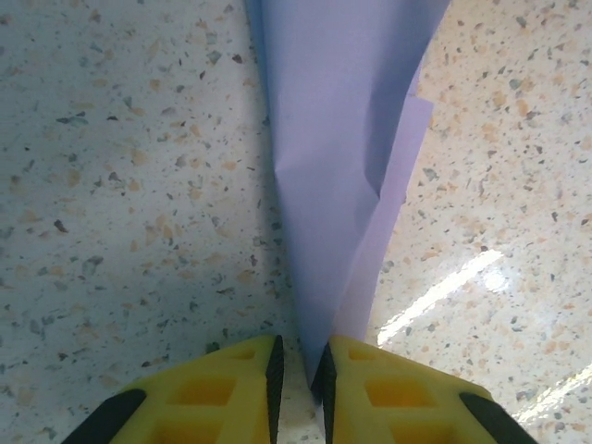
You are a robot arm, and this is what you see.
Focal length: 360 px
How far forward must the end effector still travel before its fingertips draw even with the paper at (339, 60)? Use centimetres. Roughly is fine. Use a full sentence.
To be level with the paper at (339, 60), the gripper must still advance 3 centimetres.
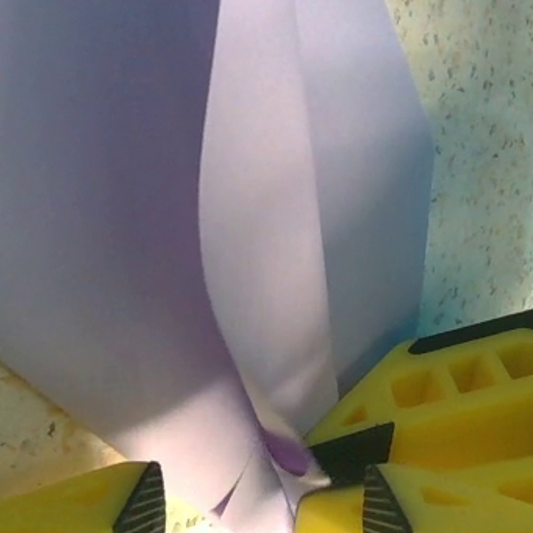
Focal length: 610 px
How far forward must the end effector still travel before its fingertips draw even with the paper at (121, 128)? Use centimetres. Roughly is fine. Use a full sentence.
To be level with the paper at (121, 128), the gripper must still advance 2 centimetres.
